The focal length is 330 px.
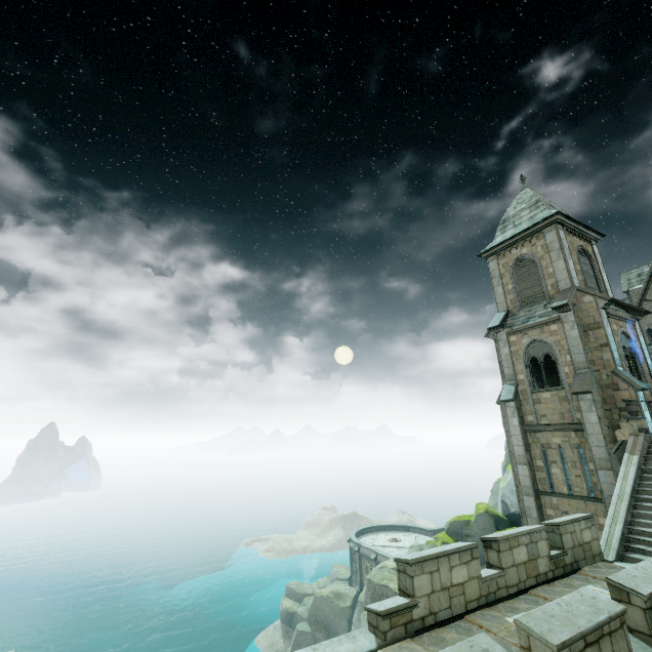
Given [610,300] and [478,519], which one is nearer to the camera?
[610,300]

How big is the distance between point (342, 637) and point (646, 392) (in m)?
20.5

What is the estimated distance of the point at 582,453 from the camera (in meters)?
17.5

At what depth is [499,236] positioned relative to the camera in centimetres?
2472

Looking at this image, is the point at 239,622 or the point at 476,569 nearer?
the point at 476,569

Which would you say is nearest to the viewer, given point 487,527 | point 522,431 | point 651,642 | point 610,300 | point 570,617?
point 570,617

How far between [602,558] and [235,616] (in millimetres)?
65375

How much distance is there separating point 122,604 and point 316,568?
37478mm

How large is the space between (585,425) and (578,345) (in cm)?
424

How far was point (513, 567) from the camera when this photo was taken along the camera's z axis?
365 inches

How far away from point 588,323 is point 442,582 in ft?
55.8

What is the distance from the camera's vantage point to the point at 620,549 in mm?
11433

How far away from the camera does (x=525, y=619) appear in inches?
207

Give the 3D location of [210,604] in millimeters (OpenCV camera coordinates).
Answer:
(-21334, 51448, 60666)

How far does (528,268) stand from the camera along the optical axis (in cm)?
2200

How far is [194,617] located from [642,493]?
72.8 meters

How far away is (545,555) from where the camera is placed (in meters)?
10.0

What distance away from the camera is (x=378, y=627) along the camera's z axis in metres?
7.14

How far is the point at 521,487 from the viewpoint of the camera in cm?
1925

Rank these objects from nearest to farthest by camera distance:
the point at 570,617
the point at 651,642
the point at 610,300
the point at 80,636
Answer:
the point at 570,617 < the point at 651,642 < the point at 610,300 < the point at 80,636

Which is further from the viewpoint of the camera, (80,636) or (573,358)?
(80,636)

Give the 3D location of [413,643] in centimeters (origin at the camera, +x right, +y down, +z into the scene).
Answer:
(187, 675, 699)

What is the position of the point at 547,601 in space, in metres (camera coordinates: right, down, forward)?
(5.85, 7.25, 8.65)
